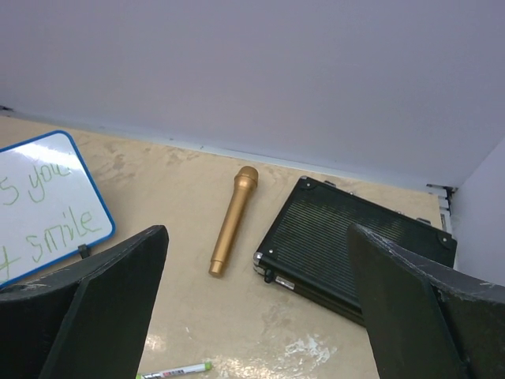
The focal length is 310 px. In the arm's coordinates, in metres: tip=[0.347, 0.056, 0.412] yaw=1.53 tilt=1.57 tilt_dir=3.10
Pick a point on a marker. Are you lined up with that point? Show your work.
Marker: pixel (206, 366)
Where the gripper would land, going straight down: (259, 377)
Gap right in the picture ~ -0.081 m
Gap up in the picture ~ 0.015 m
Picture right, in the arm's axes = (cos(yaw), sin(yaw)) = (cos(1.53), sin(1.53)) = (0.041, 0.999)
Picture up, in the arm's axes = (-sin(yaw), cos(yaw)) = (-0.999, 0.041)
Move = gap right * picture right + gap up * picture up = -0.081 * (0.041, 0.999) + 0.015 * (-0.999, 0.041) = (-0.018, -0.080) m
New position = tip + move = (0.347, 0.056) + (-0.018, -0.080) = (0.329, -0.024) m
Length of the move = sqrt((-0.018)**2 + (-0.080)**2) = 0.082 m
Lined up (within 0.02 m)? 0.082 >= 0.02, so no
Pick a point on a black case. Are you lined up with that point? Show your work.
Black case: pixel (301, 254)
Where the gripper would land, going straight down: (259, 377)
Gap right in the picture ~ 0.066 m
Gap up in the picture ~ 0.166 m
Picture right, in the arm's axes = (cos(yaw), sin(yaw)) = (cos(1.53), sin(1.53)) = (0.041, 0.999)
Picture up, in the arm's axes = (-sin(yaw), cos(yaw)) = (-0.999, 0.041)
Move = gap right * picture right + gap up * picture up = 0.066 * (0.041, 0.999) + 0.166 * (-0.999, 0.041) = (-0.163, 0.073) m
New position = tip + move = (0.347, 0.056) + (-0.163, 0.073) = (0.184, 0.129) m
Length of the move = sqrt((-0.163)**2 + 0.073**2) = 0.179 m
Lined up (within 0.02 m)? 0.179 >= 0.02, so no
